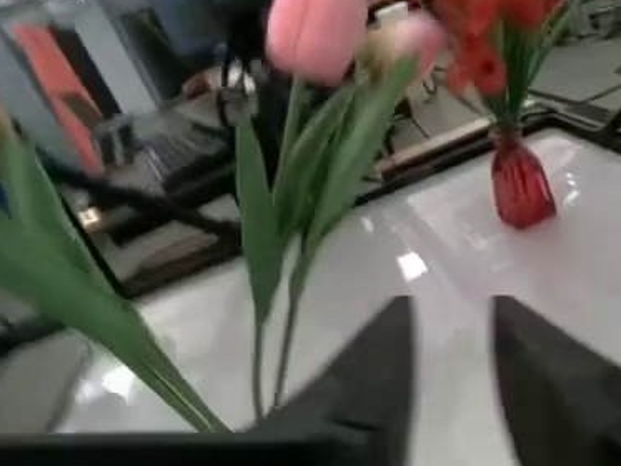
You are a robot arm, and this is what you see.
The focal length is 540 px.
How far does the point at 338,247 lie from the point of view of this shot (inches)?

Around 29.2 inches.

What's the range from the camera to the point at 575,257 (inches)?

The point at 575,257 sits about 19.7 inches away.

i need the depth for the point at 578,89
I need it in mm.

The camera is 3212 millimeters from the point at 578,89.

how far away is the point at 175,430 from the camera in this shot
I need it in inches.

The point at 175,430 sits about 21.2 inches away.

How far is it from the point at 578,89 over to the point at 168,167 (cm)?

About 295.1 centimeters apart.

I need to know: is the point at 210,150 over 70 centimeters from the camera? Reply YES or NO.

YES.

